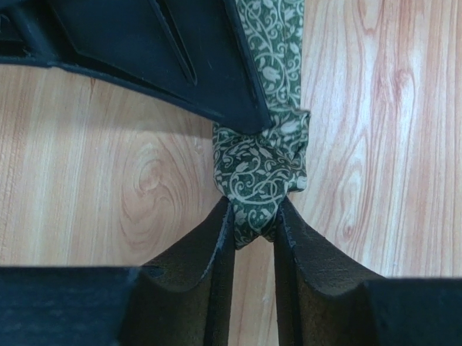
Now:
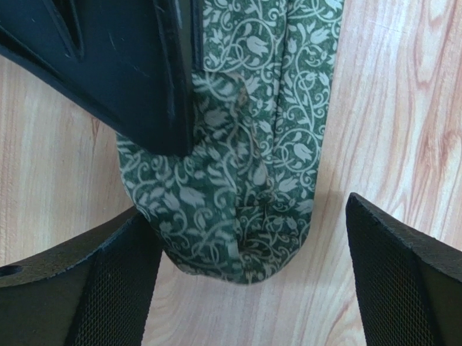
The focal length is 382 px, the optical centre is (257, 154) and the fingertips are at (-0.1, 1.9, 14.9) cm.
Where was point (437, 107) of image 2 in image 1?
[385, 49]
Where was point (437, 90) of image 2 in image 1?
[383, 35]
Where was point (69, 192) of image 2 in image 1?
[68, 135]
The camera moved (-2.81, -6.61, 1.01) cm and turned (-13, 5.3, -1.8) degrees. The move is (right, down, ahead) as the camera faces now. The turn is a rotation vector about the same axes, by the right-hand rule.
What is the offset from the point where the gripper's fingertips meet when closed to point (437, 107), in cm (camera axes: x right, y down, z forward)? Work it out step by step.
In image 1: (385, 49)
Lens distortion: small
Without the rotation = (385, 49) rotated by (13, -5.3, 1.8) degrees = (361, -44)
Shift in y = -44 - 107 = -151 px
Pixels from centre = -44 - 154 = -198 px
Depth = (focal length × move down - pixels from centre × move ahead) / shift = (382 × (-6.61) - (-198) × 1.01) / (-151) = (-2525.02 - (-199.98)) / (-151) = -2325.04 / (-151) = 15.4 cm
Right of the camera = (x - centre x) × depth / focal length = (437 - 257) × 15.4 / 382 = 7.3 cm
Down from the camera = (y - centre y) × depth / focal length = (107 - 154) × 15.4 / 382 = -1.9 cm
From the fingertips = (right, down, depth) - fingertips = (7.3, -1.9, 15.4) - (-0.1, 1.9, 14.9) = (7.4, -3.8, 0.5) cm
Between the fingers? no
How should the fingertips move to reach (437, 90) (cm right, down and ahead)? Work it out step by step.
In image 1: (383, 35)
Lens distortion: small
Without the rotation = (383, 35) rotated by (13, -5.3, 1.8) degrees = (361, -60)
Shift in y = -60 - 90 = -150 px
Pixels from centre = -60 - 154 = -214 px
Depth = (focal length × move down - pixels from centre × move ahead) / shift = (382 × (-6.61) - (-214) × 1.01) / (-150) = (-2525.02 - (-216.14)) / (-150) = -2308.88 / (-150) = 15.4 cm
Right of the camera = (x - centre x) × depth / focal length = (437 - 257) × 15.4 / 382 = 7.3 cm
Down from the camera = (y - centre y) × depth / focal length = (90 - 154) × 15.4 / 382 = -2.6 cm
From the fingertips = (right, down, depth) - fingertips = (7.3, -2.6, 15.4) - (-0.1, 1.9, 14.9) = (7.4, -4.5, 0.5) cm
Between the fingers? no
